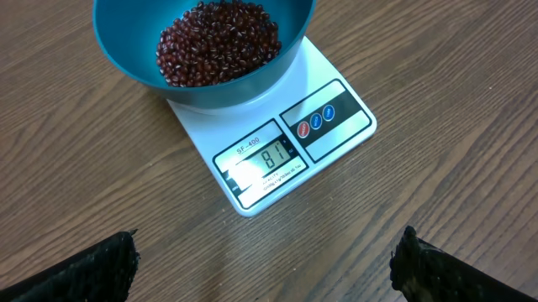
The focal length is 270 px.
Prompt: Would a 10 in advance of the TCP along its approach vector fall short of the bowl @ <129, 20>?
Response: No.

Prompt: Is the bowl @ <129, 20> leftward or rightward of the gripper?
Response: left

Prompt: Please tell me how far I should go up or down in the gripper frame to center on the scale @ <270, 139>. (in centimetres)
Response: down 2.7

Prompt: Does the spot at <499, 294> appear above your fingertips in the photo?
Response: No.

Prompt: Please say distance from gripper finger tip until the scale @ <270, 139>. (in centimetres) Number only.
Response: 16.0

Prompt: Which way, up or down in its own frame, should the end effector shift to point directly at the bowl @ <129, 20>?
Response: up

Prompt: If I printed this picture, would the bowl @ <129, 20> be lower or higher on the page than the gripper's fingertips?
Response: Higher.

